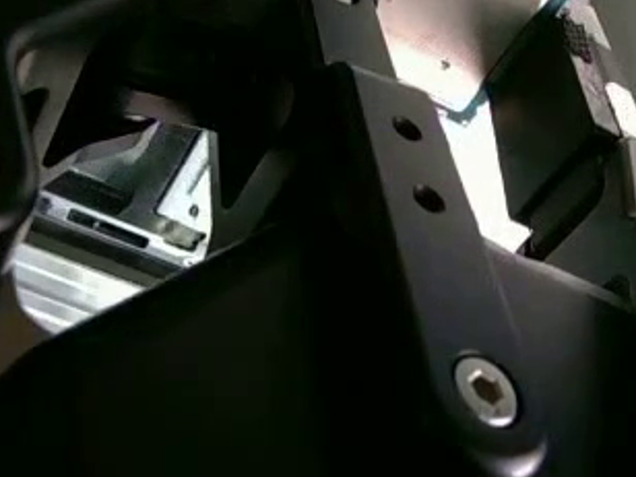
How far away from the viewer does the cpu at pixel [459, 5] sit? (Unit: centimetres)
14.6 centimetres
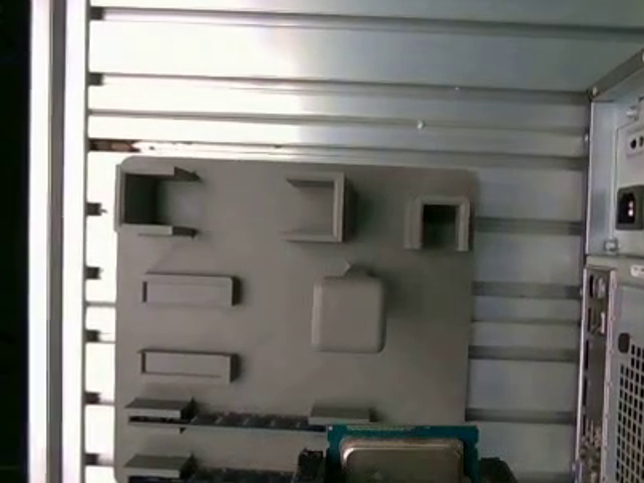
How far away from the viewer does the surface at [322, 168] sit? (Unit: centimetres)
39.2 centimetres
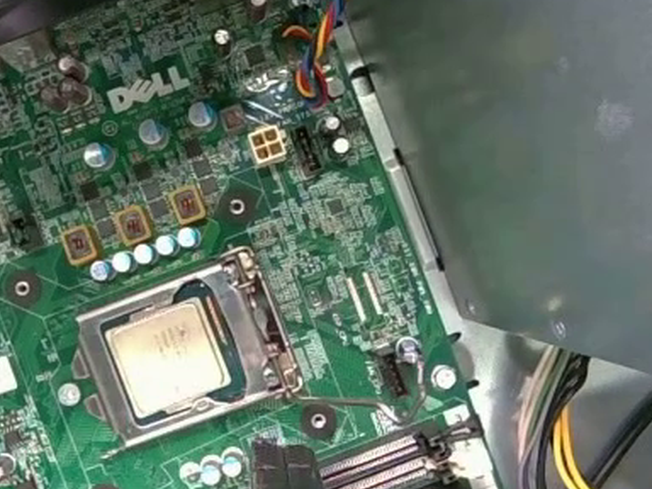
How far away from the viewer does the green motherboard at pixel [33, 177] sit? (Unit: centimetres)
21.1 centimetres
